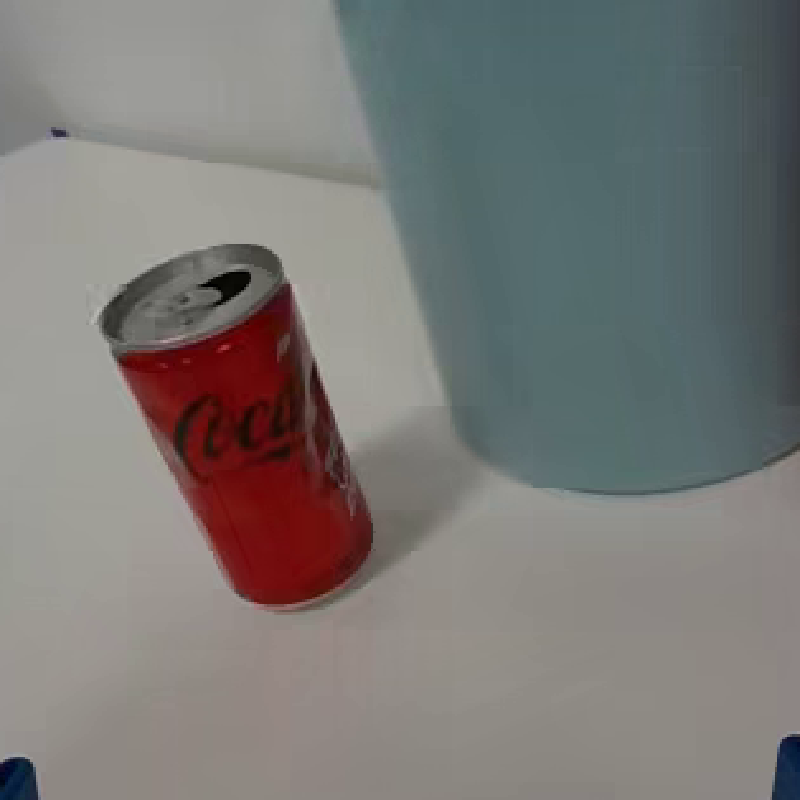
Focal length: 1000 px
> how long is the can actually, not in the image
11.2 cm.
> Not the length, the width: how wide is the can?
5.0 cm.
